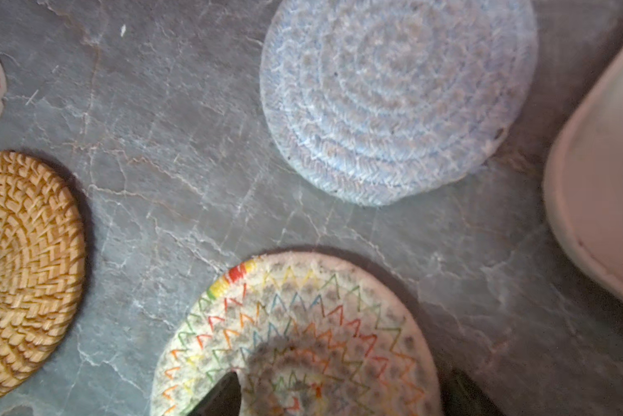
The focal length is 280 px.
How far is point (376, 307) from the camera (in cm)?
9.9
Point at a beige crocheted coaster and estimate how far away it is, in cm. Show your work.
Position in the image: (15, 254)
Opposite edges: (14, 152), (14, 387)
Span in the image = 387 - 152 = 235 px
Actual span ≈ 9.9 cm
Depth = focal length × actual span / span in the image = 280 × 9.9 / 235 = 11.8 cm
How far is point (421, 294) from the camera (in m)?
0.102
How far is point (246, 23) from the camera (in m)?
0.128
